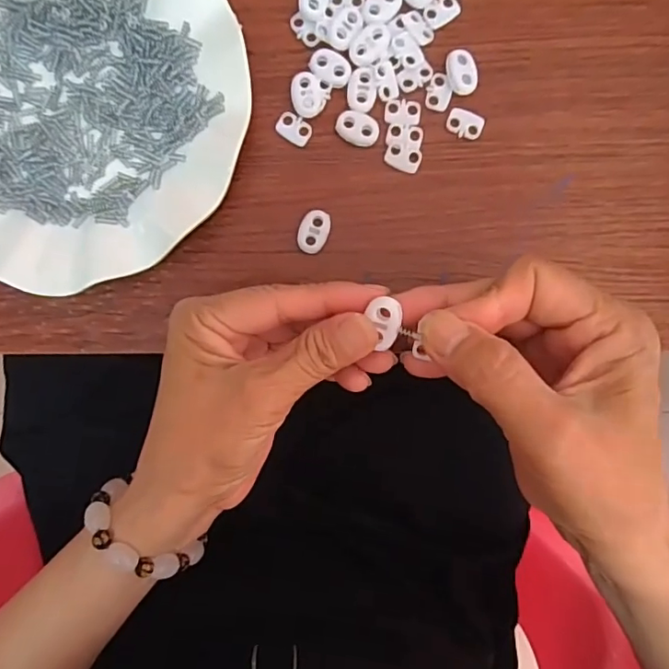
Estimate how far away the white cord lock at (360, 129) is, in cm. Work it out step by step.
Endpoints: (335, 129), (379, 129)
True span ~ 2.3 cm
Apparent span = 379 - 335 = 44 px
Focal length ~ 520 px
Depth = focal length * true span / apparent span = 520 * 2.3 / 44 = 27.2 cm
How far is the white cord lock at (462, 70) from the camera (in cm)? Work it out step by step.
Endpoints: (461, 49), (461, 96)
True span ~ 2.4 cm
Apparent span = 96 - 49 = 47 px
Depth = focal length * true span / apparent span = 520 * 2.4 / 47 = 26.6 cm
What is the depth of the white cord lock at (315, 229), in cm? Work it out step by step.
Endpoints: (313, 210), (313, 254)
True span ~ 2.4 cm
Apparent span = 254 - 210 = 44 px
Depth = focal length * true span / apparent span = 520 * 2.4 / 44 = 28.4 cm
